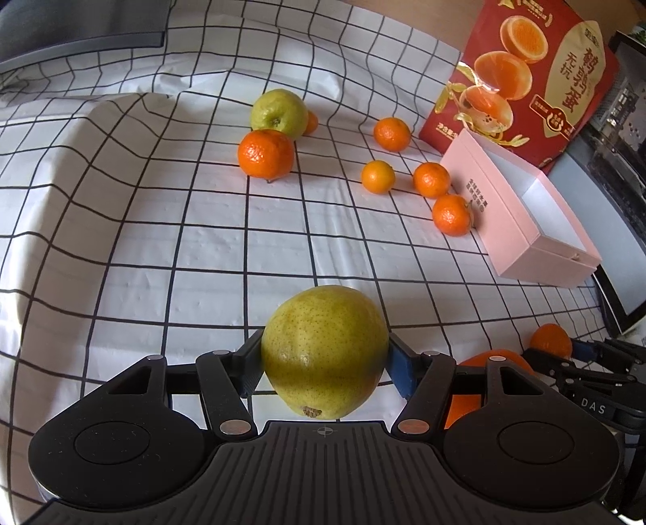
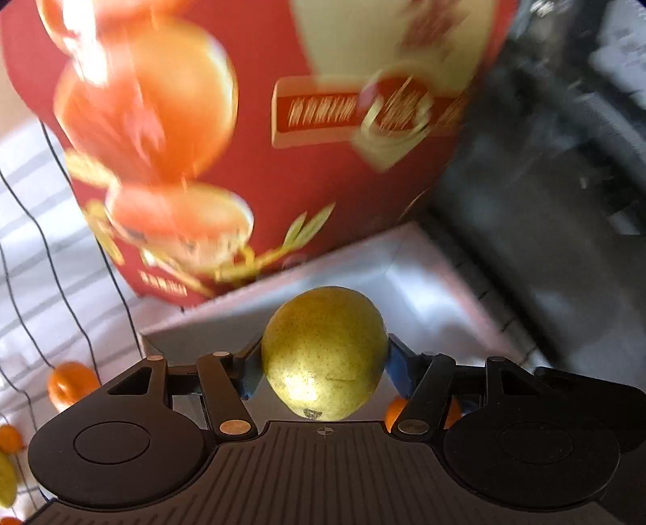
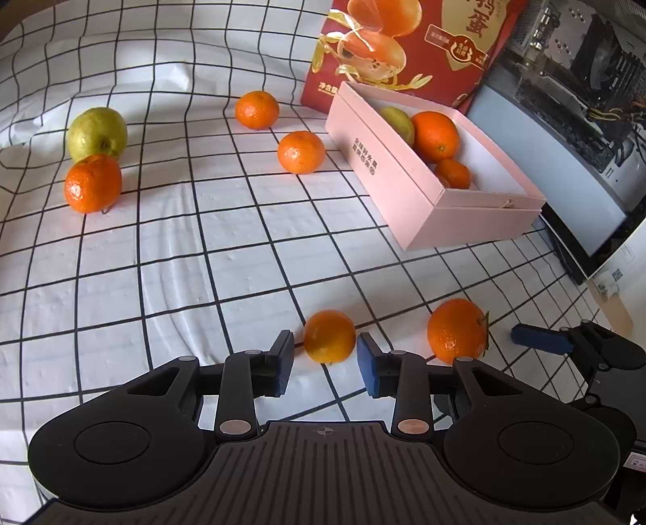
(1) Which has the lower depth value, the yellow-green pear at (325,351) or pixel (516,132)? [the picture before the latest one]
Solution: yellow-green pear at (325,351)
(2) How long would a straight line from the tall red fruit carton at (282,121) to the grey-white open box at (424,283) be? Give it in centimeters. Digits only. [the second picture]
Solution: 15
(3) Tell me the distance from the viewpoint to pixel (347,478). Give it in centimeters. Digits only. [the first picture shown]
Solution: 5
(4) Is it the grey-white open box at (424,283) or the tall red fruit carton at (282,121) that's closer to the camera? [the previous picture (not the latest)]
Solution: tall red fruit carton
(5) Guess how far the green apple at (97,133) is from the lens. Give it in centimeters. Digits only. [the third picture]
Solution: 17
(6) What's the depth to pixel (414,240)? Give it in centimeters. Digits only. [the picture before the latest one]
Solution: 19
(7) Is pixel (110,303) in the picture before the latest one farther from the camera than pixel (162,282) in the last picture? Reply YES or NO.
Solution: YES
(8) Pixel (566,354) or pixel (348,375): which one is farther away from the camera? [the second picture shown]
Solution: pixel (566,354)
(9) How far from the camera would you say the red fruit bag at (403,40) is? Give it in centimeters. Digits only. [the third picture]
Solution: 28
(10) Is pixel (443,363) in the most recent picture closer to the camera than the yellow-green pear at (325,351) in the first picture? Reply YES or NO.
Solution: NO
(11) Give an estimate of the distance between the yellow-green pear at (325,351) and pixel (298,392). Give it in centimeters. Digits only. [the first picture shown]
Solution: 2
